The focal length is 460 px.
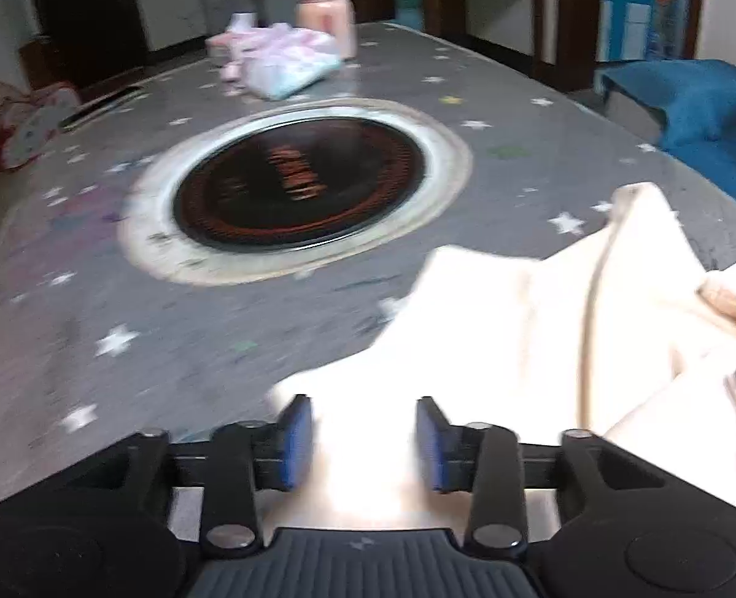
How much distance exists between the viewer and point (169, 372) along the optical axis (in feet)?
0.80

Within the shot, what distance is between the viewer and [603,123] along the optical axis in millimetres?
430

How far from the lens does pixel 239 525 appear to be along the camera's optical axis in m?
0.06

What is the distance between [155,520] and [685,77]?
142.0 cm

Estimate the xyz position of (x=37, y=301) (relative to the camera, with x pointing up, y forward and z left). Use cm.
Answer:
(-0.3, 30.7, 27.5)

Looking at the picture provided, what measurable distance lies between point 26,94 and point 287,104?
3762mm

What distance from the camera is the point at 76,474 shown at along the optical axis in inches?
2.76

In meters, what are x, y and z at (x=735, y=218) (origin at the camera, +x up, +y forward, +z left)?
(0.069, 0.298, -0.321)

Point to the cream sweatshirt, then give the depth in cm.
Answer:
(577, 306), 22.7 cm

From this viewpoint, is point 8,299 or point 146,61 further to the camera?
point 146,61

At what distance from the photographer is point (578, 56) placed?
6.941ft

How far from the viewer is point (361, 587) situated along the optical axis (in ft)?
0.17

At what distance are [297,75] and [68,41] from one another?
445.2 cm

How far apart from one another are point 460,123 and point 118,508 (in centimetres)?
45.4

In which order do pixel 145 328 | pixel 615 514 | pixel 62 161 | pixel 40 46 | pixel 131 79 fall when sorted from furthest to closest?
pixel 131 79 > pixel 40 46 > pixel 62 161 > pixel 145 328 > pixel 615 514

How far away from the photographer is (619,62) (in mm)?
2516

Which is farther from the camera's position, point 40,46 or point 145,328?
point 40,46

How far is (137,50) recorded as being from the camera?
11.874 feet
